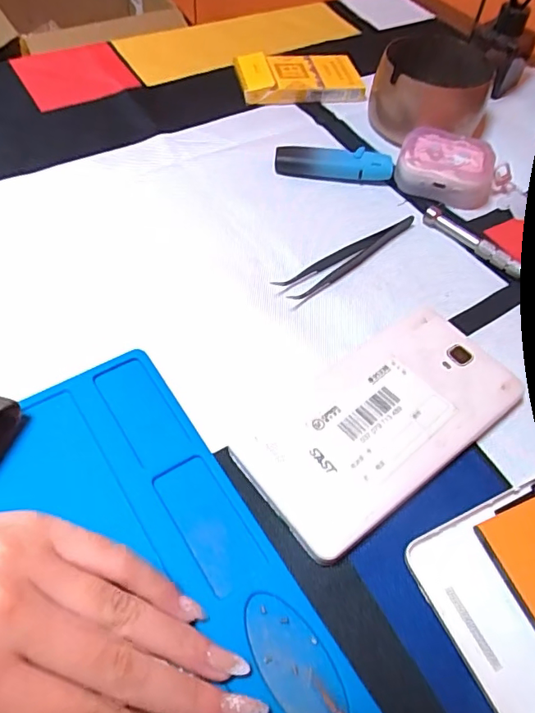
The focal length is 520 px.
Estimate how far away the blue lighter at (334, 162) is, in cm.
37.2
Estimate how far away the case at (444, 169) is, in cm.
36.8
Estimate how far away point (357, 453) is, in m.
0.25
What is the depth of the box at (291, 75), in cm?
43.6
